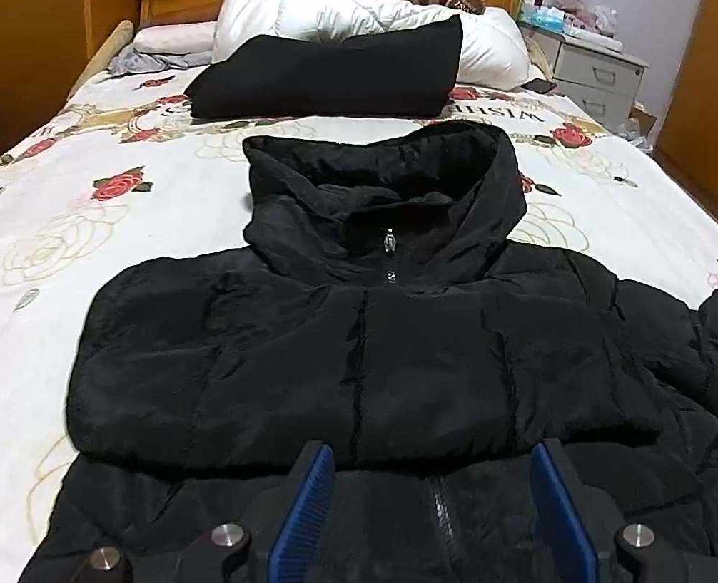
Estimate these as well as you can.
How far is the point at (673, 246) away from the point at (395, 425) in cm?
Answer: The distance is about 53.7 centimeters.
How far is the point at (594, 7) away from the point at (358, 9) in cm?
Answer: The distance is about 115.4 centimeters.
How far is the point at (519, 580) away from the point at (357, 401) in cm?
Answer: The distance is about 12.9 centimeters.
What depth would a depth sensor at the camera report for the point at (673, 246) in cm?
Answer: 51.5 centimeters.
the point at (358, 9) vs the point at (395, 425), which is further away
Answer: I'd go with the point at (358, 9).
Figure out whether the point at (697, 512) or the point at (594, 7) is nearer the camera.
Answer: The point at (697, 512) is closer to the camera.
